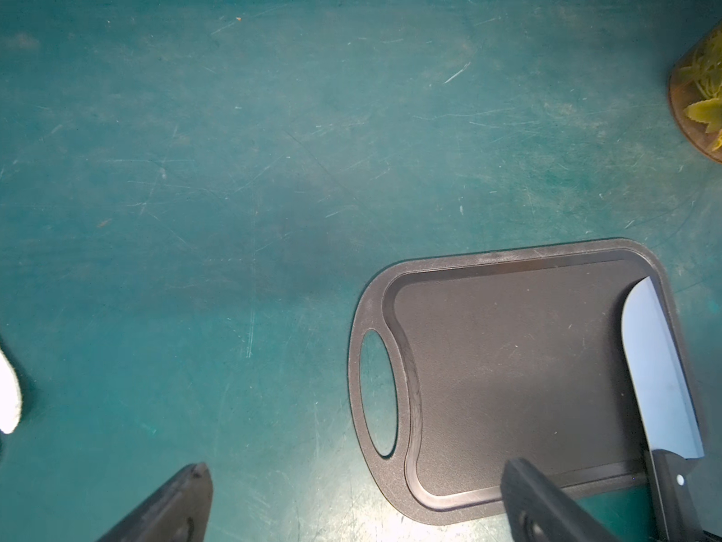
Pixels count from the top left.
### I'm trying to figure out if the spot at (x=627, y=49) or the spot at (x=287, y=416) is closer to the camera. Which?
The spot at (x=287, y=416)

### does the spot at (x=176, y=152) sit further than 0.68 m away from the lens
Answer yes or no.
No

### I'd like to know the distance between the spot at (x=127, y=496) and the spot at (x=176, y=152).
0.263 m

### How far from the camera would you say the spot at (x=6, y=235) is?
0.249 m

